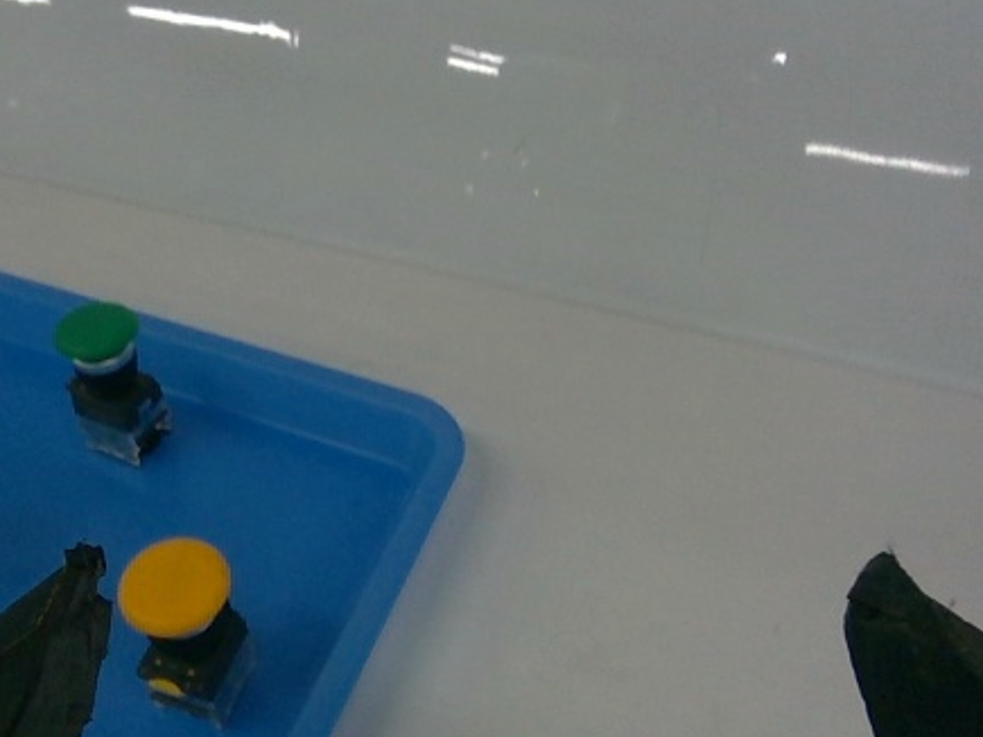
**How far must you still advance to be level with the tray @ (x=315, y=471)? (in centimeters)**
29 centimeters

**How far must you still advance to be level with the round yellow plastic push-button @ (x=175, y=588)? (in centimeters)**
15 centimeters

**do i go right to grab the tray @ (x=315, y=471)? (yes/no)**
no

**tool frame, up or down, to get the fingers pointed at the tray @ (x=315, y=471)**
down

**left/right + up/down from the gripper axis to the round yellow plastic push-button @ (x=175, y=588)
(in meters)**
left by 0.08 meters; down by 0.14 meters

